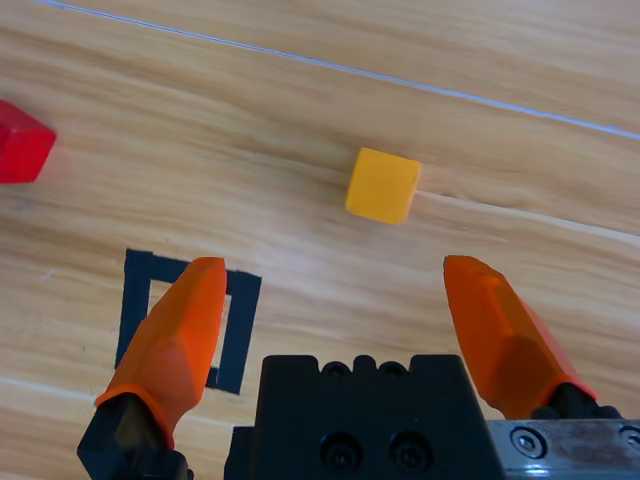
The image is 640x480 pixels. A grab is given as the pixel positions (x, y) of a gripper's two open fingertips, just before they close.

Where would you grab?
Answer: [[332, 172], [419, 195]]

